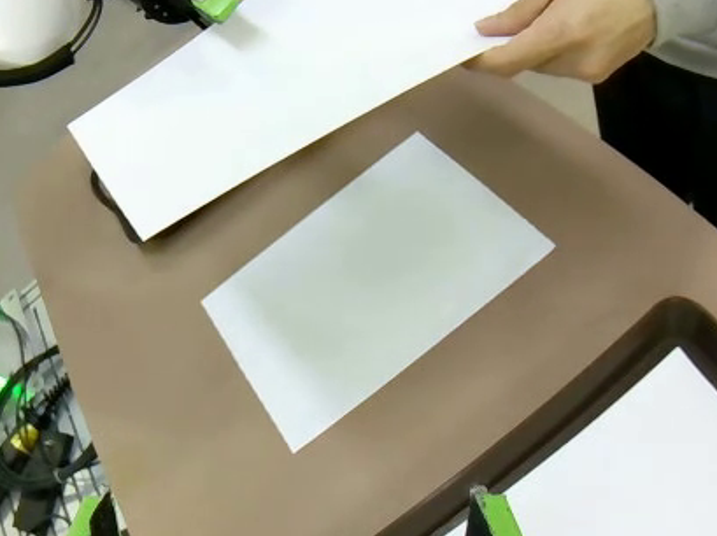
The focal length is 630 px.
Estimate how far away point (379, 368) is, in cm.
54.7
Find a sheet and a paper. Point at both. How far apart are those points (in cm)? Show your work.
Sheet: at (667, 505), depth ≈ 38.8 cm
Paper: at (363, 286), depth ≈ 59.0 cm
Offset in the image plane ≈ 26.4 cm
Depth offset = 59.0 - 38.8 = 20.2 cm
Distance = sqrt(offset in the image plane^2 + depth offset^2) = sqrt(26.4^2 + 20.2^2) = 33.2 cm
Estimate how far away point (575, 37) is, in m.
0.334
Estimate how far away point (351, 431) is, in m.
0.532
